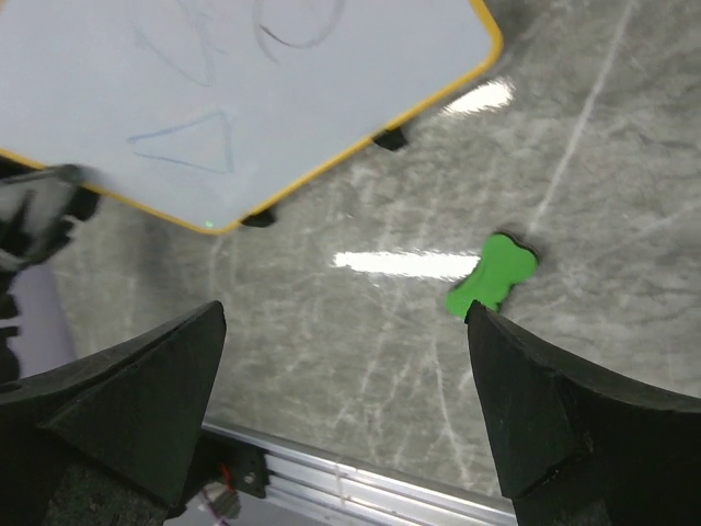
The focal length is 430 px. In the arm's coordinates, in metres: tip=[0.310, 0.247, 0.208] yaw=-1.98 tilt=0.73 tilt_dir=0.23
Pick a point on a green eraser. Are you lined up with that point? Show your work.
Green eraser: at (507, 263)
Where the gripper would land if lowered vertically: (482, 213)
Offset right in the image ≈ 0.023 m
Offset up in the image ≈ -0.029 m
Image right, in the arm's axes = (cos(yaw), sin(yaw)) = (cos(-1.98), sin(-1.98)) = (-0.398, -0.917)
Image up, in the arm's axes = (-sin(yaw), cos(yaw)) = (0.917, -0.398)
Move = offset right × image right + offset up × image up = 0.023 × (-0.398, -0.917) + (-0.029) × (0.917, -0.398) = (-0.036, -0.010) m
Goal = tip + move = (0.310, 0.247) + (-0.036, -0.010) = (0.274, 0.237) m
Length of the move = √((-0.036)² + (-0.010)²) = 0.037 m
Lined up (within 0.02 m)? 0.037 ≥ 0.02, so no
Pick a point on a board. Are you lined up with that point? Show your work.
Board: at (198, 109)
Where the gripper would land if lowered vertically: (482, 213)
Offset right in the image ≈ -0.162 m
Offset up in the image ≈ 0.072 m
Image right, in the arm's axes = (cos(yaw), sin(yaw)) = (cos(-1.98), sin(-1.98)) = (-0.398, -0.917)
Image up, in the arm's axes = (-sin(yaw), cos(yaw)) = (0.917, -0.398)
Move = offset right × image right + offset up × image up = -0.162 × (-0.398, -0.917) + 0.072 × (0.917, -0.398) = (0.131, 0.120) m
Goal = tip + move = (0.310, 0.247) + (0.131, 0.120) = (0.441, 0.367) m
Length of the move = √(0.131² + 0.120²) = 0.178 m
Lined up (within 0.02 m)? 0.178 ≥ 0.02, so no
